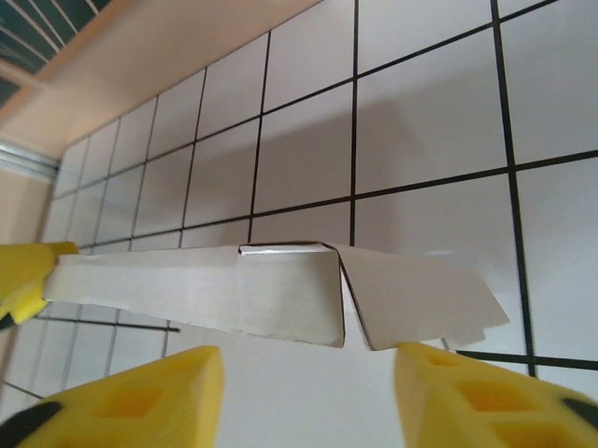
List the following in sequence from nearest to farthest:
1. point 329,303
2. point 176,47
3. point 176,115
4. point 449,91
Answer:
point 329,303
point 449,91
point 176,47
point 176,115

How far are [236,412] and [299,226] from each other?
0.148 metres

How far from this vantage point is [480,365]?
0.075 meters

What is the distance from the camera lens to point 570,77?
7.72 inches

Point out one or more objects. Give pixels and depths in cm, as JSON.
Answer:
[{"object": "raised wall", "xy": [234, 288], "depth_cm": 12.1}]

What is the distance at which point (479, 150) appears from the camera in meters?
0.216

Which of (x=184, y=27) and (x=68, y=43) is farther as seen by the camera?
(x=68, y=43)

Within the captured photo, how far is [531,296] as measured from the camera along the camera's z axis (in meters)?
0.182

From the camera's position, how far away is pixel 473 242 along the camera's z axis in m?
0.205

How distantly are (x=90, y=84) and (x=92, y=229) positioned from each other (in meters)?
0.194

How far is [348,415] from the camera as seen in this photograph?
224 millimetres

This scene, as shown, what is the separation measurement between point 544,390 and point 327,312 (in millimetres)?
50

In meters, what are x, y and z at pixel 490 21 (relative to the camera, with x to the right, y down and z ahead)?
(0.121, -0.131, 0.232)

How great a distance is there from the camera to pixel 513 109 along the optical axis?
210 mm

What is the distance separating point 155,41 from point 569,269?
0.427m

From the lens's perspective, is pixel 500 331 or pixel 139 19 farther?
pixel 139 19

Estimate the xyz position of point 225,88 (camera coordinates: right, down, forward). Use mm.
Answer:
(-79, -151, 396)

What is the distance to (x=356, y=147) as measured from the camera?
271 millimetres
